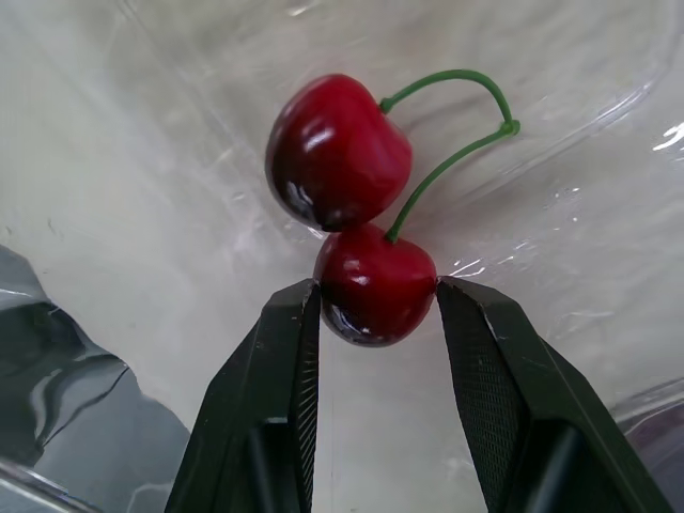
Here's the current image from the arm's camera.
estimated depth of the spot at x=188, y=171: 0.11m
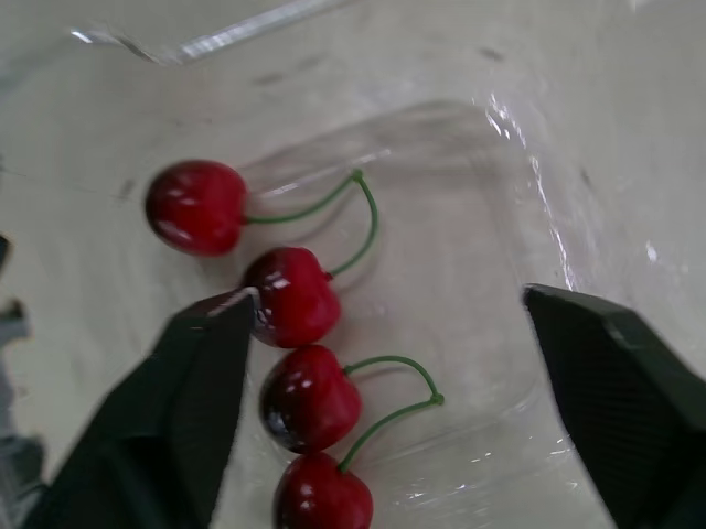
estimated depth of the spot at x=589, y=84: 0.15m
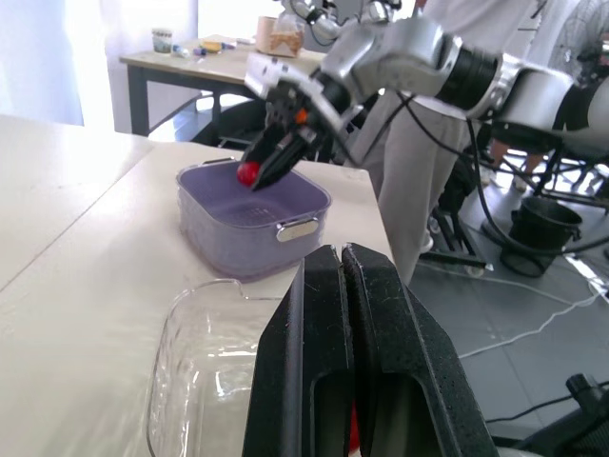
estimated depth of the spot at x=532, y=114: 0.34m
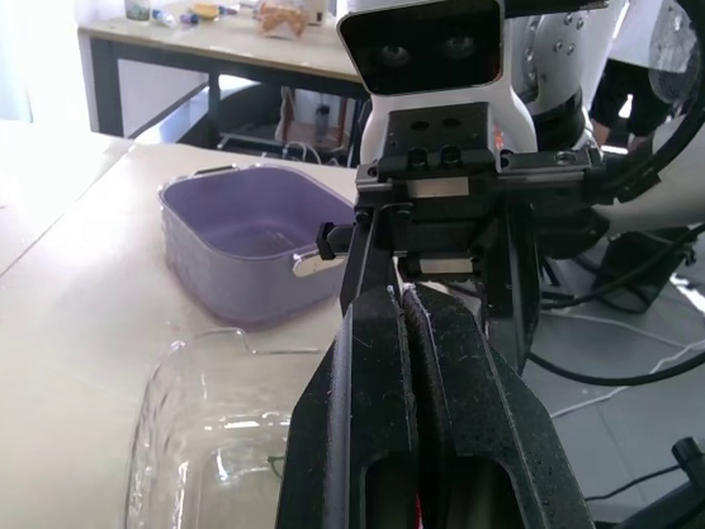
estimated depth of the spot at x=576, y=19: 0.25m
